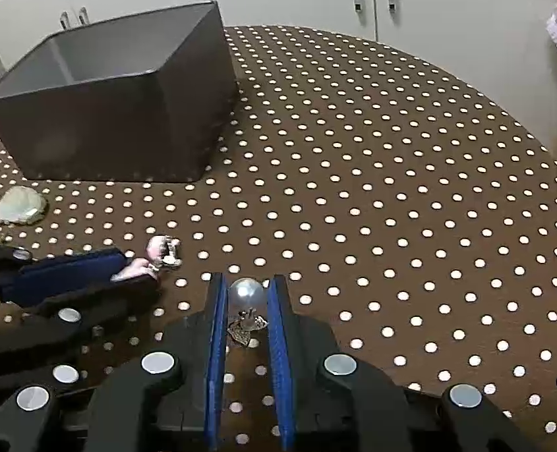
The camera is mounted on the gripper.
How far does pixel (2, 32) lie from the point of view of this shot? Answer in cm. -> 93.4cm
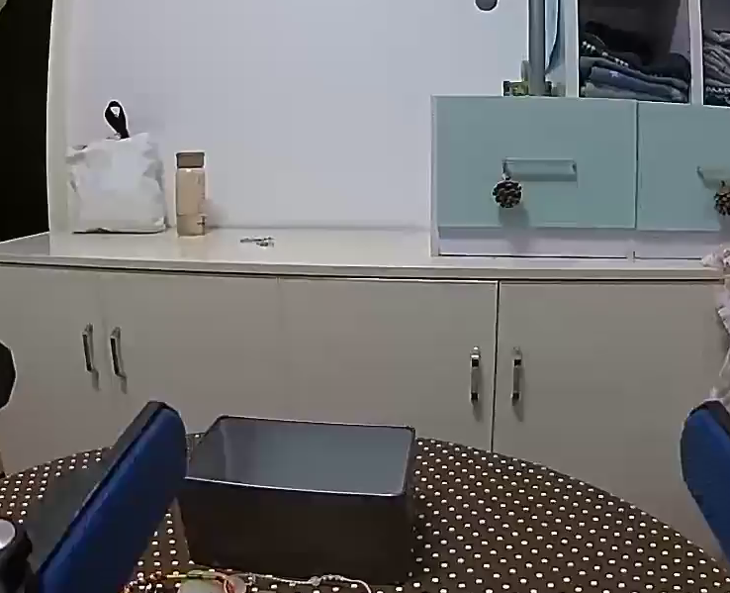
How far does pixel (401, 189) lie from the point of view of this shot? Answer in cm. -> 144.2cm
